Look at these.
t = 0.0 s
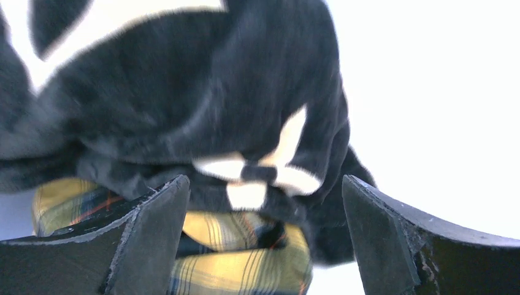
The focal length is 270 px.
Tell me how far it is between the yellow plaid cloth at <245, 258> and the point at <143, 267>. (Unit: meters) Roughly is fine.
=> about 0.11 metres
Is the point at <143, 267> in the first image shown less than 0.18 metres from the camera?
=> yes
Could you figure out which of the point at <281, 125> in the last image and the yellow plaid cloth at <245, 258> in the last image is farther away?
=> the point at <281, 125> in the last image
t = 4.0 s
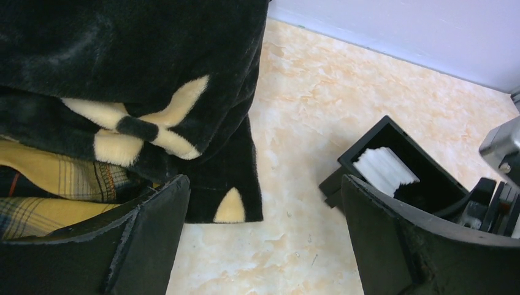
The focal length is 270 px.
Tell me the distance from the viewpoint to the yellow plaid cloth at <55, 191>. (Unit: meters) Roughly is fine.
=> about 0.18 metres
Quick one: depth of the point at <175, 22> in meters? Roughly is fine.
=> about 0.18 metres
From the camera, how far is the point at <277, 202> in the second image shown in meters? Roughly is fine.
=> about 0.33 metres
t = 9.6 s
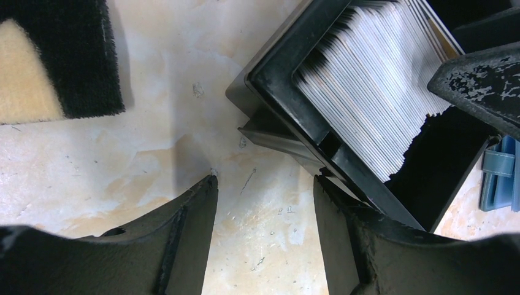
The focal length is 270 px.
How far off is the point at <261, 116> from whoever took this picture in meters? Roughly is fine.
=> about 0.13 metres
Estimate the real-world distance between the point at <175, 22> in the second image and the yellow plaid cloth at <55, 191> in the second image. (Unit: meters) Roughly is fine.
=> about 0.14 metres
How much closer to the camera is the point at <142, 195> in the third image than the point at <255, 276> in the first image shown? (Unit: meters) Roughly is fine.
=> 0.05 metres
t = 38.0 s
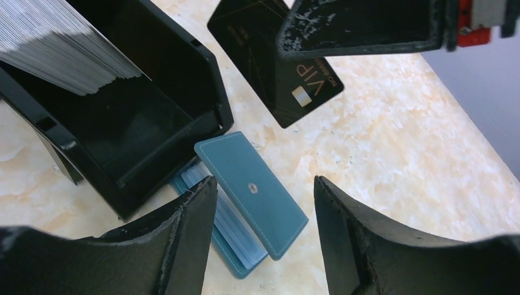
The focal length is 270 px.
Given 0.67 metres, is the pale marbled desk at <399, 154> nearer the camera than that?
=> yes
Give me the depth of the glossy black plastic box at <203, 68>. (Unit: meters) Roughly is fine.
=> about 0.21 metres
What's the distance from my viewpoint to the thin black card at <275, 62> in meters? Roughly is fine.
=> about 0.15 metres
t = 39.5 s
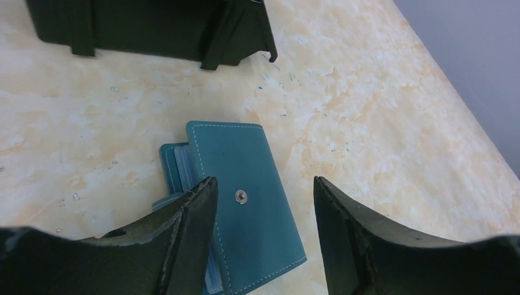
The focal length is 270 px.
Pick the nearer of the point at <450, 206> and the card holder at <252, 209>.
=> the card holder at <252, 209>
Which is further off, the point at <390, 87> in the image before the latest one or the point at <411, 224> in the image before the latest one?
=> the point at <390, 87> in the image before the latest one
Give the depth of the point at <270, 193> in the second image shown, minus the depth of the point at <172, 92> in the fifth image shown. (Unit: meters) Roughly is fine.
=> 0.13 metres
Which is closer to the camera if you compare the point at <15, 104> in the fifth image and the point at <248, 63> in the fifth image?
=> the point at <15, 104> in the fifth image
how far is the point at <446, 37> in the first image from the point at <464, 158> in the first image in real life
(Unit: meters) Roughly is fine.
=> about 0.32 metres
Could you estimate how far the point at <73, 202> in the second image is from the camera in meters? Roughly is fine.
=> about 0.19 metres
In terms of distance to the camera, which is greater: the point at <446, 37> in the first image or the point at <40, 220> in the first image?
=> the point at <446, 37> in the first image
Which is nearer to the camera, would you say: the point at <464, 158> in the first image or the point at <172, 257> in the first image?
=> the point at <172, 257> in the first image
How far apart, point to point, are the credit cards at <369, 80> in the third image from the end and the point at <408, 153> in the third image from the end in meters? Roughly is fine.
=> about 0.15 metres
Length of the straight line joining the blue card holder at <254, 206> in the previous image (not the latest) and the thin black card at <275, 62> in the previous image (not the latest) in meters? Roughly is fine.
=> about 0.11 metres
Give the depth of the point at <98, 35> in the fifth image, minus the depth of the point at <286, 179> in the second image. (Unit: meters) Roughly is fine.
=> -0.17 metres
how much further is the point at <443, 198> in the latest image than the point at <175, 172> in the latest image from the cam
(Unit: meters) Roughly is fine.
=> about 0.14 metres
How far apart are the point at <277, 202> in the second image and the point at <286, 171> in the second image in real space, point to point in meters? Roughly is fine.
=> about 0.05 metres
